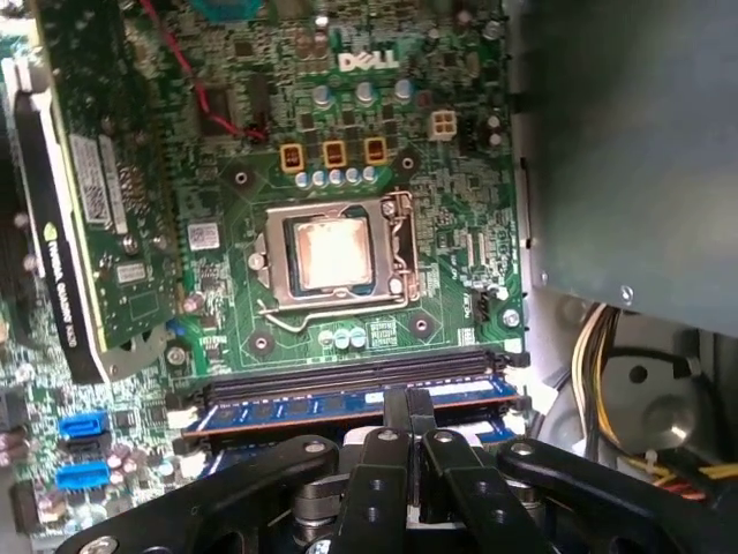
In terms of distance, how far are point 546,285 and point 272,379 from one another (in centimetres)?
13.3

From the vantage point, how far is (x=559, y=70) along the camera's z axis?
18.0 centimetres

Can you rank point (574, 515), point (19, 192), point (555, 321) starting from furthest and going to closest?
1. point (555, 321)
2. point (19, 192)
3. point (574, 515)

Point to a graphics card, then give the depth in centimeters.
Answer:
[69, 231], 13.1 centimeters

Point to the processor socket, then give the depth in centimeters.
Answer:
(336, 255), 20.4 centimeters

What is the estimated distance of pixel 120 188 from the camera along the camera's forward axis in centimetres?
15.5

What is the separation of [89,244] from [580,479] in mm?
143

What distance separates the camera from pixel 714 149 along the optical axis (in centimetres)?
11.1

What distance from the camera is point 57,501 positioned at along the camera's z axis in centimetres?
20.8

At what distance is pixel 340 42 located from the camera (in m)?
0.200

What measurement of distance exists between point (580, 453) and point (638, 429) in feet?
0.121

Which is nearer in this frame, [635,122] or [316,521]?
[316,521]

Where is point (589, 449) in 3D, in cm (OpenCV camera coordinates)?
(11.0, 8.4, 22.5)

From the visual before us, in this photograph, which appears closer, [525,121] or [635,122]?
[635,122]

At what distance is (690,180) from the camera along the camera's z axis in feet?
0.392

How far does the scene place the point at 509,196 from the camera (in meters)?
0.212

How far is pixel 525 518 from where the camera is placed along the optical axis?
0.261ft

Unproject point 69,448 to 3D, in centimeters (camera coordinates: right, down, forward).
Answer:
(-13.7, 7.6, 20.5)

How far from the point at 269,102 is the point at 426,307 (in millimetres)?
116
